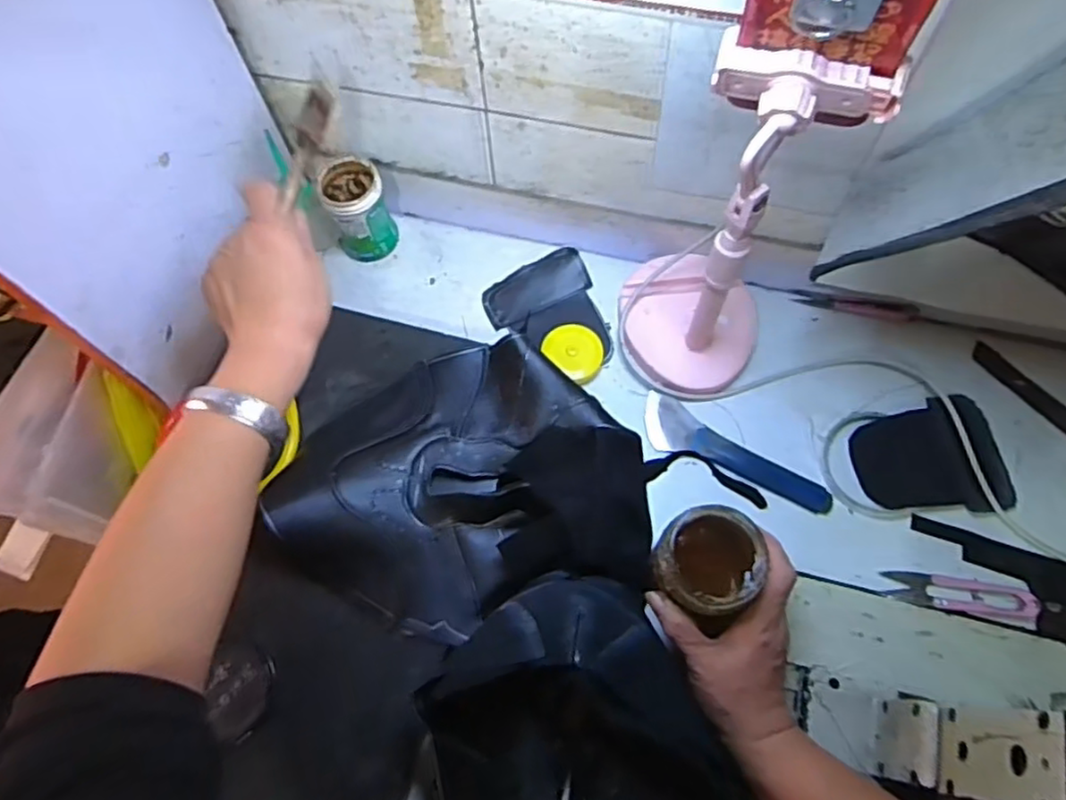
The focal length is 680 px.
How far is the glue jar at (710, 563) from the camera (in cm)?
44.1
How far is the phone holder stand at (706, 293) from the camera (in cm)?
44.9
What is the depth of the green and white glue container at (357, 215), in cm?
59.2
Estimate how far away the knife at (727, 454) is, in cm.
52.1
